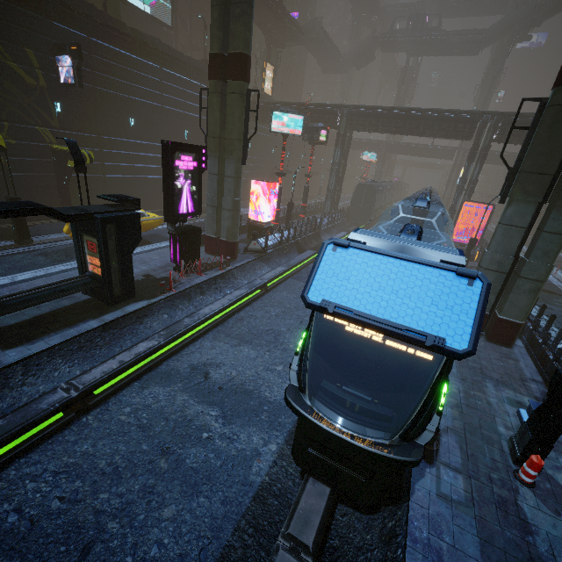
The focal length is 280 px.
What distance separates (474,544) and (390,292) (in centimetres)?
493

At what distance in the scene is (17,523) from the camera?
5.37 metres

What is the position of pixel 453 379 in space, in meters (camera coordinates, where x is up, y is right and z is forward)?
(-3.26, 5.69, 9.27)

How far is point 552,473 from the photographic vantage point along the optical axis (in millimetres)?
6562

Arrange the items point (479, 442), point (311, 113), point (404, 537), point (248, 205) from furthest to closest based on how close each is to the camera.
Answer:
1. point (248, 205)
2. point (311, 113)
3. point (479, 442)
4. point (404, 537)

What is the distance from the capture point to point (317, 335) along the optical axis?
5652 mm

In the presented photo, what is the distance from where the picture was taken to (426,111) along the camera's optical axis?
27.7 meters

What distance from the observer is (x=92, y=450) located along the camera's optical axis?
267 inches

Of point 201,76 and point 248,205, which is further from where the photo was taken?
point 248,205

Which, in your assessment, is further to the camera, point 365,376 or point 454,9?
point 454,9

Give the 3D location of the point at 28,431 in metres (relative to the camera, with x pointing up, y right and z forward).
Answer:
(-3.62, -6.07, 6.75)

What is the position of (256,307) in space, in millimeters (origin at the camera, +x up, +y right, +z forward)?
(-1363, -1229, 14305)

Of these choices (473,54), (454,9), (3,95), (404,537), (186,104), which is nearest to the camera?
(404,537)

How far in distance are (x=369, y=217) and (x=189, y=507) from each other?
3325cm

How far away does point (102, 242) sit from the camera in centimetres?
969

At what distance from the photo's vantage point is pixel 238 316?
523 inches

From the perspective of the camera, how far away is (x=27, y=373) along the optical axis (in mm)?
7801

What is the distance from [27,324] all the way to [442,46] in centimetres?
7162

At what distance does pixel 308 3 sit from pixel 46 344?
7855 cm

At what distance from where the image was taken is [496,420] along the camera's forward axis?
7.88 metres

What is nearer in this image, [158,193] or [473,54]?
[158,193]

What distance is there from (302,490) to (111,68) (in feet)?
92.1

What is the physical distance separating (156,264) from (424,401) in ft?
46.0
